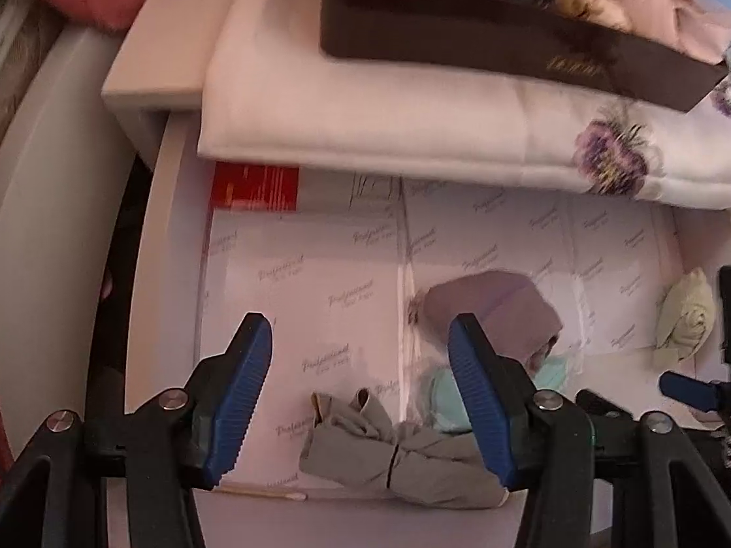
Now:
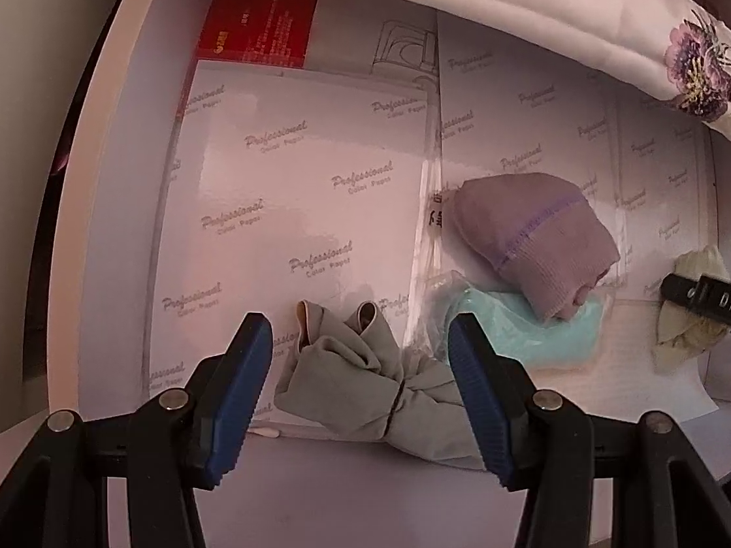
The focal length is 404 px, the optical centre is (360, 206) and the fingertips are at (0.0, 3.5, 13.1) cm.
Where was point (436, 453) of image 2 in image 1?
[431, 497]
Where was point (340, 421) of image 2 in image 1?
[350, 477]
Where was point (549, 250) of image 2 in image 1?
[502, 330]
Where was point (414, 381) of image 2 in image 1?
[406, 443]
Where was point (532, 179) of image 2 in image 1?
[484, 277]
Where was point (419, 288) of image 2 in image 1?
[406, 374]
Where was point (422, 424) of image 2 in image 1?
[416, 475]
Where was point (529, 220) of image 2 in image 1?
[483, 309]
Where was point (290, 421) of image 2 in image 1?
[314, 485]
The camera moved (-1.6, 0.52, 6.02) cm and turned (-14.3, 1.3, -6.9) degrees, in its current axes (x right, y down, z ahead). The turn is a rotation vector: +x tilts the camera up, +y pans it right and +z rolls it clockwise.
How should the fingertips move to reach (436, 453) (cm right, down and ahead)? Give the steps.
Match in image 1: (431, 497)
Lens distortion: too large to triangulate
Estimated depth ~ 16.0 cm
Right of the camera ~ 3.5 cm
Down from the camera ~ 11.5 cm
From the fingertips = (right, down, depth) - fingertips = (3.5, 11.5, 16.0) - (0.0, 3.5, 13.1) = (3.5, 8.0, 2.9) cm
Is that point where the fingertips would close? no
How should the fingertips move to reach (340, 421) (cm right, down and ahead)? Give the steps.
Match in image 1: (350, 477)
Lens distortion: too large to triangulate
Estimated depth ~ 15.9 cm
Right of the camera ~ -0.9 cm
Down from the camera ~ 9.4 cm
From the fingertips = (right, down, depth) - fingertips = (-0.9, 9.4, 15.9) - (0.0, 3.5, 13.1) = (-0.9, 5.9, 2.8) cm
Is that point where the fingertips would close? no
